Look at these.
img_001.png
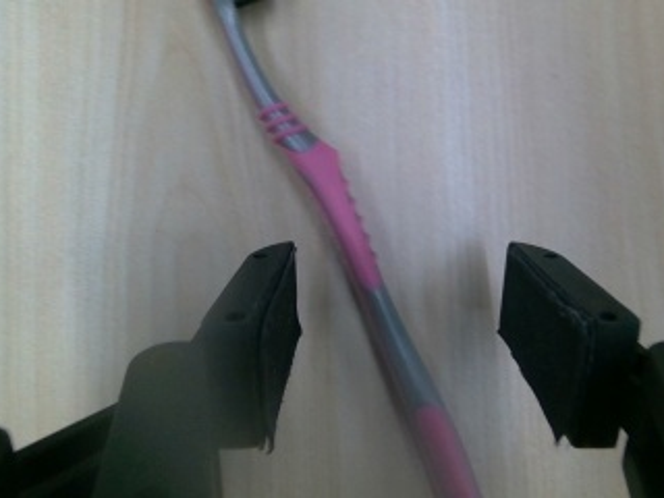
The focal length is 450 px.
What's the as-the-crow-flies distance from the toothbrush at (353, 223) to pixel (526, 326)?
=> 0.048 m.
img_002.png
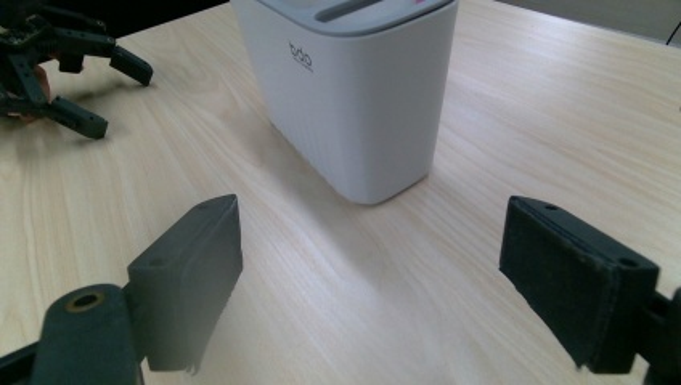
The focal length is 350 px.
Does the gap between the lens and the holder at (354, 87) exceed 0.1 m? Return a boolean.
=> True
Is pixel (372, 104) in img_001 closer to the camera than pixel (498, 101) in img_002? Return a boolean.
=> True
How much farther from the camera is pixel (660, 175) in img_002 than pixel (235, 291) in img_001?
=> 0.136 m.
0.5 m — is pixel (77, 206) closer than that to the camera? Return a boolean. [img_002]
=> True
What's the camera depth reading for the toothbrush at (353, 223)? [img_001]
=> 0.113 m.
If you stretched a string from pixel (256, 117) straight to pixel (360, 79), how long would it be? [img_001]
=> 0.029 m.
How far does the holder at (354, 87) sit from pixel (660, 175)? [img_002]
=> 0.204 m.
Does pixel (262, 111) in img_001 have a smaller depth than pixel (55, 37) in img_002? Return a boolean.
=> True
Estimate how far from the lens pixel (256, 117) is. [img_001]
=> 0.119 m.
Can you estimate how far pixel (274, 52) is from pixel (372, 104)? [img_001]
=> 0.029 m.
